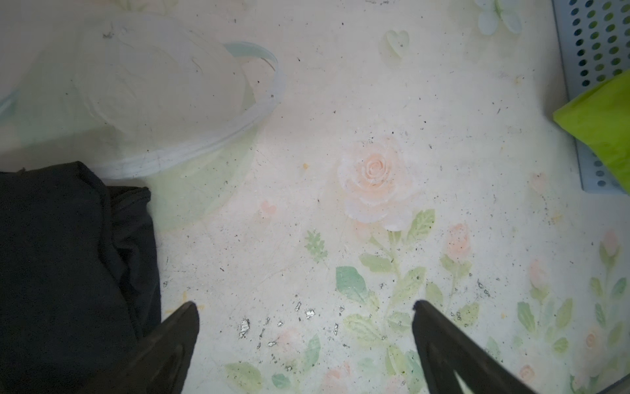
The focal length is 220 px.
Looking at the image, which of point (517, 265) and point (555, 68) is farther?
point (555, 68)

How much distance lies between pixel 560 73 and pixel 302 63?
17.13 inches

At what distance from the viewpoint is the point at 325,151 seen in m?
0.25

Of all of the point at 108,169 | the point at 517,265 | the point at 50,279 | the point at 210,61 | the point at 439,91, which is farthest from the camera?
the point at 517,265

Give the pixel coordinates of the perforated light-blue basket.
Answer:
(593, 41)

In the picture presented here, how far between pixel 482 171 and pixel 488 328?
204 mm

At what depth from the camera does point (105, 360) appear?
0.17 meters

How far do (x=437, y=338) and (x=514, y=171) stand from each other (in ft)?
1.20

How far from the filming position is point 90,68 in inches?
7.77

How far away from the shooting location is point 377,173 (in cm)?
26.9

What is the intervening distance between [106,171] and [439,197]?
0.37 metres

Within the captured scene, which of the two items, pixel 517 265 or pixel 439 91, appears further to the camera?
pixel 517 265

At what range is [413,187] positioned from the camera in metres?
0.28

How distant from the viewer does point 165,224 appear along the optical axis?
8.24 inches

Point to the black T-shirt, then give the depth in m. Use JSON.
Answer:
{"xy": [68, 273], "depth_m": 0.161}

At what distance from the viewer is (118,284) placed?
0.575ft

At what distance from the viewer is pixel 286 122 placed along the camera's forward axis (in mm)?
242

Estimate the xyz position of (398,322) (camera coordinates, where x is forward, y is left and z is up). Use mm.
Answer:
(271, -112, -152)

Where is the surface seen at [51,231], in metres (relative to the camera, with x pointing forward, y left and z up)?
(0.159, 0.184, -0.028)
